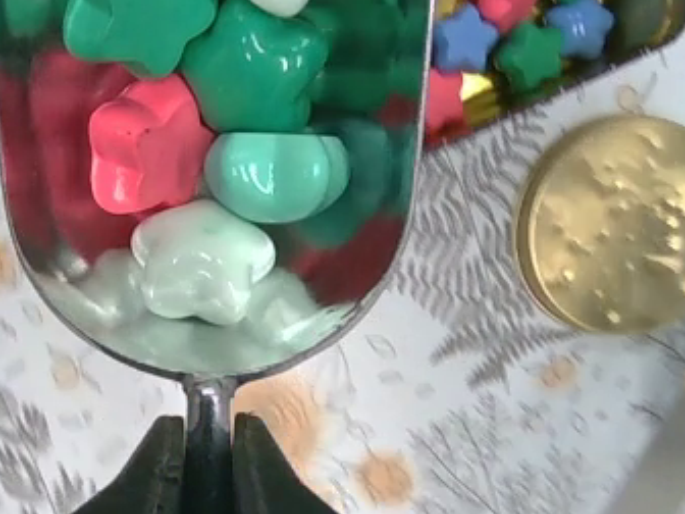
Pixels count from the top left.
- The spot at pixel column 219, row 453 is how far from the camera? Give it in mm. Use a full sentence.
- From where the picture was taken, the spot at pixel column 219, row 453 is about 118 millimetres away.
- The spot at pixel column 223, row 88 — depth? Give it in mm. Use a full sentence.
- From where the picture was taken, the spot at pixel column 223, row 88 is about 110 millimetres away.
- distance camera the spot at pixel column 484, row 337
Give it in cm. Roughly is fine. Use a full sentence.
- The estimated depth of the spot at pixel column 484, row 337 from the camera is 32 centimetres.
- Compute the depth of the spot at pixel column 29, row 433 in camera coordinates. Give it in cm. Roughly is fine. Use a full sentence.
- The z-distance from the camera to the spot at pixel column 29, row 433 is 28 centimetres.
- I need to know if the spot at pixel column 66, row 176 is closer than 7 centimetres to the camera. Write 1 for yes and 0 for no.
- 0
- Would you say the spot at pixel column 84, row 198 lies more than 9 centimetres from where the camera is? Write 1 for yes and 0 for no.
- 1
